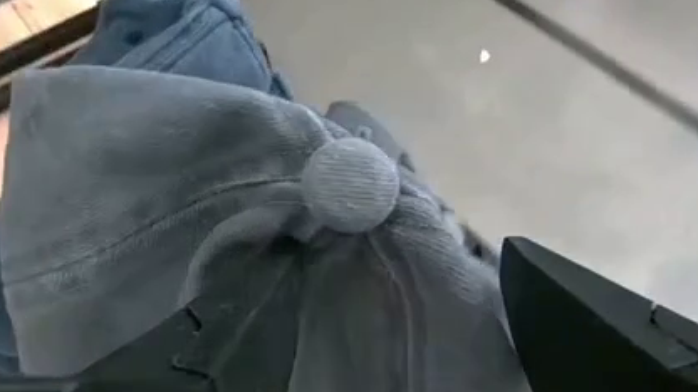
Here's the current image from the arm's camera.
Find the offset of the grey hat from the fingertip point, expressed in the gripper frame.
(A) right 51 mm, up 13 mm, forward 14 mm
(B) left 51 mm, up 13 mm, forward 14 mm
(B) left 51 mm, up 13 mm, forward 14 mm
